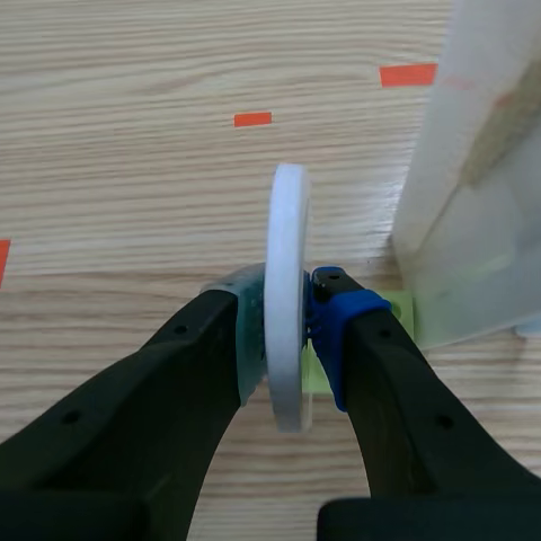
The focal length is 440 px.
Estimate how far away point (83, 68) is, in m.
0.194
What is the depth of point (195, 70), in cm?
19.2
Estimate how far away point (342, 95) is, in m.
0.187
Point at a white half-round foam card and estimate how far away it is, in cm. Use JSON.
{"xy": [283, 299], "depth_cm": 8.4}
